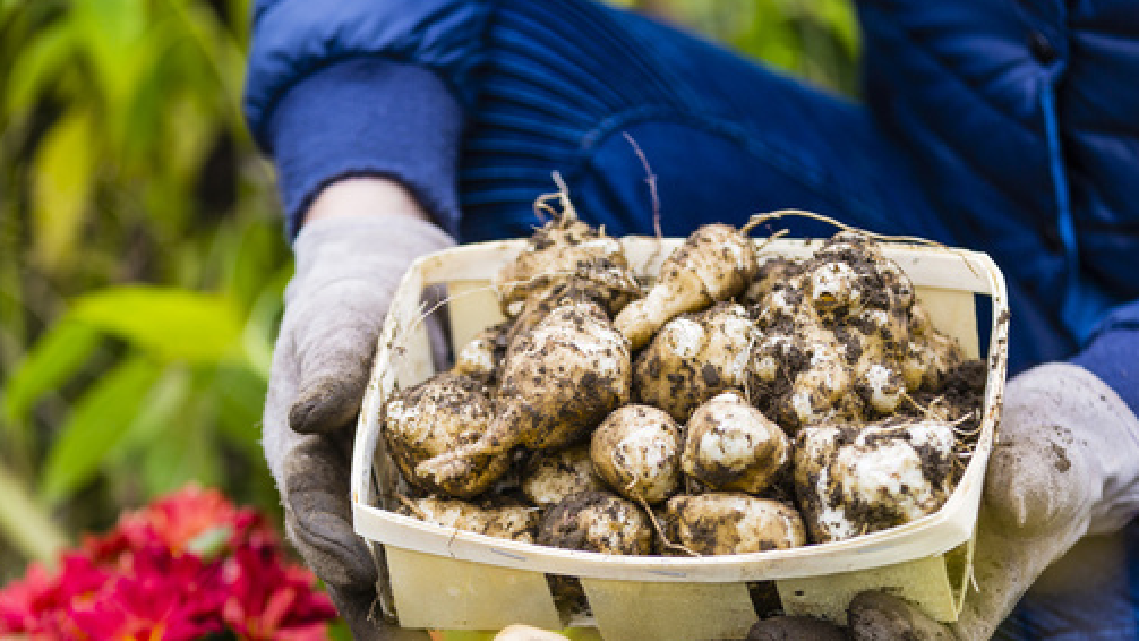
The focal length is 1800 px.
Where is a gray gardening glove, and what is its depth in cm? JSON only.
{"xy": [331, 406], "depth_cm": 71.7}
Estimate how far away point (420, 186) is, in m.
0.88
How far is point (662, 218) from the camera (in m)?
0.93
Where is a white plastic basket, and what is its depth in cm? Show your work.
Location: (655, 583)
Opposite edges: (352, 506), (981, 474)
Size in the image = √((981 - 352)² + (506 - 474)²) = 630 px
Actual size ≈ 23.8 cm
Distance from the camera = focal length × actual size / size in the image = 1800 × 23.8 / 630 = 68.0 cm
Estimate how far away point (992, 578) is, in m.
0.71
